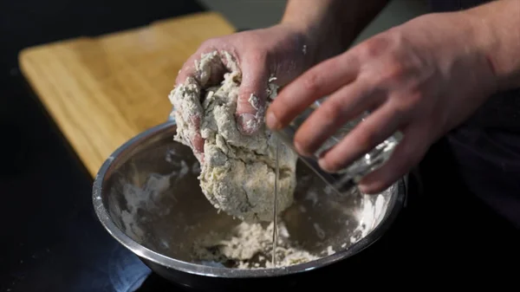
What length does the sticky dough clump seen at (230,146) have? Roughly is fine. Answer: 119 mm, roughly.
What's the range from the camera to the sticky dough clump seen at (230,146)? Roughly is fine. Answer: Its depth is about 561 mm.
